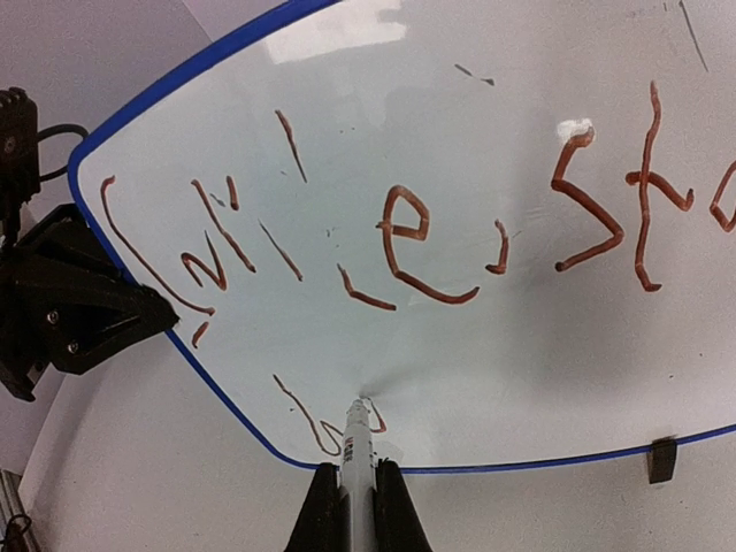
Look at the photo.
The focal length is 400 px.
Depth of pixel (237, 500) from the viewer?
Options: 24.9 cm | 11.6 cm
24.9 cm
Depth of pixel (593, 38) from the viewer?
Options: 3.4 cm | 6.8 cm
6.8 cm
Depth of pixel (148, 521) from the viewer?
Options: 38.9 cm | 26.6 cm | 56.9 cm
26.6 cm
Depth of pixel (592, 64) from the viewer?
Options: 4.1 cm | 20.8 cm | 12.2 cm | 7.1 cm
7.1 cm
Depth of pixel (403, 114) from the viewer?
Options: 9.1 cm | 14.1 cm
9.1 cm
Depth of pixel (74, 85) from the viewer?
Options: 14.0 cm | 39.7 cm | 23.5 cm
39.7 cm
